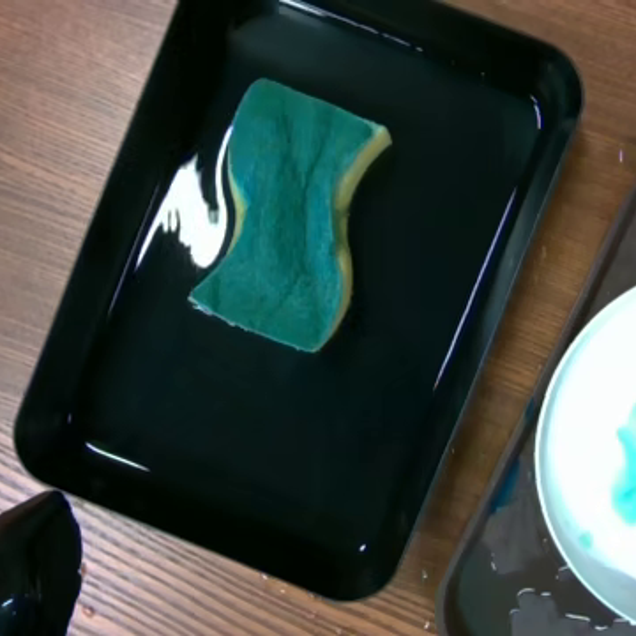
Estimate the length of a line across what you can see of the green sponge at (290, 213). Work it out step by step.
Real size: about 11.1 cm
Edge pixels: (259, 335), (320, 99)
Apparent size = sqrt((320 - 259)^2 + (335 - 99)^2) = 244 px
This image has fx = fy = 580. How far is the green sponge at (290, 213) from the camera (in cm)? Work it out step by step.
Depth = focal length * real size / apparent size = 580 * 11.1 / 244 = 26.4 cm
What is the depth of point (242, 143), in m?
0.262
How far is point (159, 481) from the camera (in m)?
0.295
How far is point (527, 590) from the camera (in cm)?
29.5
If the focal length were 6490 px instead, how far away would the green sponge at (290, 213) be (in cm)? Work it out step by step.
Depth = focal length * real size / apparent size = 6490 * 11.1 / 244 = 295.2 cm
